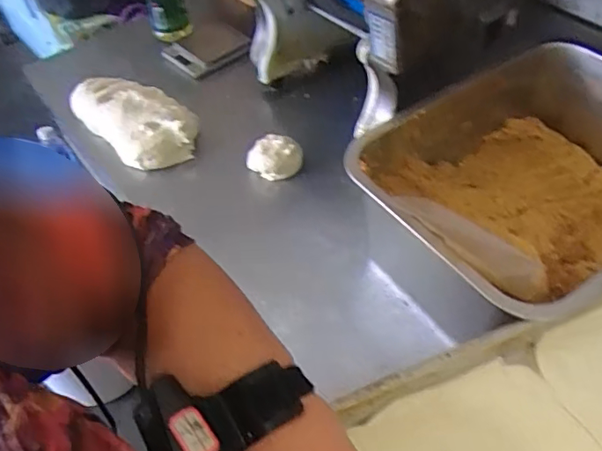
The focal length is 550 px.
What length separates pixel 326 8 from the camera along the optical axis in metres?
0.780

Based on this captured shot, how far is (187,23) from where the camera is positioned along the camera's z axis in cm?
94.2

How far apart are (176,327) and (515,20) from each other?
0.639 metres

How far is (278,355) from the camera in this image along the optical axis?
1.145ft

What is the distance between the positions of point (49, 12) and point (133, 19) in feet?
0.661

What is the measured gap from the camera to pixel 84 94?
79.8 centimetres

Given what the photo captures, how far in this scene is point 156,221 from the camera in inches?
14.27

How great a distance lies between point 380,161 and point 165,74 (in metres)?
0.462

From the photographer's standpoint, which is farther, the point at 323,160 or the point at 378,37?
the point at 323,160

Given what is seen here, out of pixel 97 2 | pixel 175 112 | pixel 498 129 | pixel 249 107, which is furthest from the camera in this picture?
pixel 97 2

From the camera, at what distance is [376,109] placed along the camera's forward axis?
2.267 feet

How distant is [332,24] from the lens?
0.781 metres

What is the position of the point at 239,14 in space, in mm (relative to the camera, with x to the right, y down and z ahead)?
(-104, -357, 933)

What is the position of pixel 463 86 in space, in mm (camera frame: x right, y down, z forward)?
(183, -157, 622)

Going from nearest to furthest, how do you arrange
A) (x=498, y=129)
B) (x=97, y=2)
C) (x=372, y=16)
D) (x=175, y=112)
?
(x=372, y=16) < (x=498, y=129) < (x=175, y=112) < (x=97, y=2)

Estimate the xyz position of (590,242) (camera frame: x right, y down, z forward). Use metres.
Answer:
(0.321, 0.019, 0.611)

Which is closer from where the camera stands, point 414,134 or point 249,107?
point 414,134

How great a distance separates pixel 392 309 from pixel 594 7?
2.319ft

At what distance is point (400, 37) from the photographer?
580mm

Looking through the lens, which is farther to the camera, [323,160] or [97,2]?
[97,2]

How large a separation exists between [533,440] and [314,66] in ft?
2.099

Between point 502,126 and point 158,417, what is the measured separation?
0.566m

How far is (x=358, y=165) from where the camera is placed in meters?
0.545
